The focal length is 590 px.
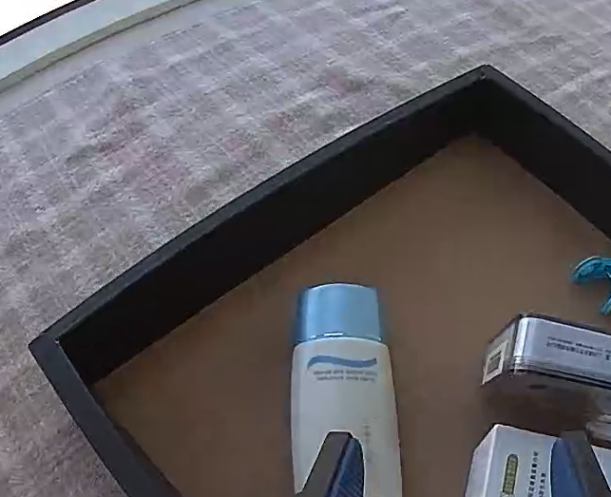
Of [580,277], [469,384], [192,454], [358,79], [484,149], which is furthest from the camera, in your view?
[358,79]

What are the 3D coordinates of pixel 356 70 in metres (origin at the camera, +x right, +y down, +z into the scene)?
(0.034, -0.133, 0.423)

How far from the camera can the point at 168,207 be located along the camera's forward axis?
342 mm

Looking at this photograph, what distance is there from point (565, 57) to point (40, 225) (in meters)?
0.434

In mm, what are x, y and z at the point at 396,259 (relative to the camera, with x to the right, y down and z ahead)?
(50, 6, 321)

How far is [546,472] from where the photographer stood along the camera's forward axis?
8.36 inches

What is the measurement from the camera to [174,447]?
0.257 meters

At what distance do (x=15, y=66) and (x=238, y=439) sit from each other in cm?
33.8

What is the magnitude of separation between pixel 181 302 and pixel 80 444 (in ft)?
0.282

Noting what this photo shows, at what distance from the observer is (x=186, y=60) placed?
1.403 feet

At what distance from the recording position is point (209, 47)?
0.438 meters

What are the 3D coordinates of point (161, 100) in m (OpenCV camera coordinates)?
(-0.106, -0.104, 0.400)

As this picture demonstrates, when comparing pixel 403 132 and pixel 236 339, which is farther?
pixel 403 132

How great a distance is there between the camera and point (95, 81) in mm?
411

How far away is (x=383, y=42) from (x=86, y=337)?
1.066 ft

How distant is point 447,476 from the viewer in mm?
248

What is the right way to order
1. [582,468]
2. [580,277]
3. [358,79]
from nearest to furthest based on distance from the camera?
[582,468], [580,277], [358,79]

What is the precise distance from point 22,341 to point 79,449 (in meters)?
0.071

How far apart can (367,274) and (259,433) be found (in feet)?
0.344

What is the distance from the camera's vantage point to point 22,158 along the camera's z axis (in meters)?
0.367

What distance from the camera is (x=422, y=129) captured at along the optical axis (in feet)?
1.136

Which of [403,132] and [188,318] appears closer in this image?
[188,318]

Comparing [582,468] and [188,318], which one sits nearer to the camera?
[582,468]
